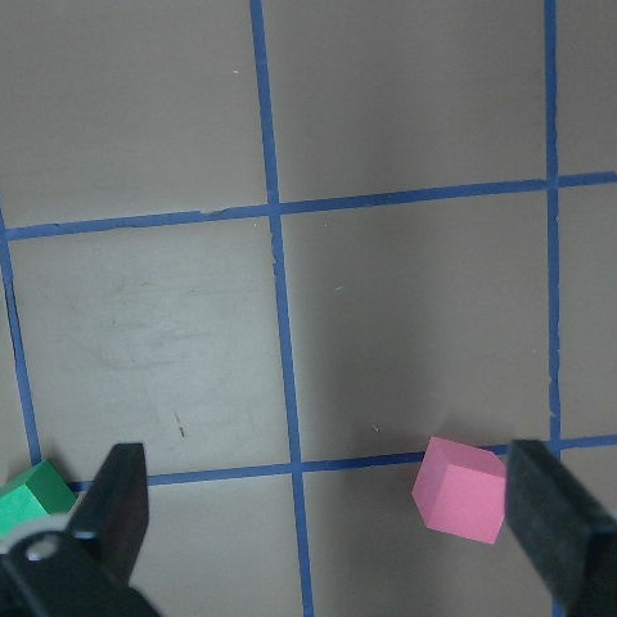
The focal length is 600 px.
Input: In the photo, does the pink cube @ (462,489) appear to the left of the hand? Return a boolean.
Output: False
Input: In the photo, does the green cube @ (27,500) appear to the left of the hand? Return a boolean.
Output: True
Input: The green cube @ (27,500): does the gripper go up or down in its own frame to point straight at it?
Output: Down.
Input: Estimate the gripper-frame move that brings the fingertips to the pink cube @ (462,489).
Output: 128 millimeters to the right, 177 millimeters down, 305 millimeters forward.
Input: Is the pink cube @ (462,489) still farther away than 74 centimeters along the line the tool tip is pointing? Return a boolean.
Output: False
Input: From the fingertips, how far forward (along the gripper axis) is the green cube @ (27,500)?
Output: 313 millimeters.
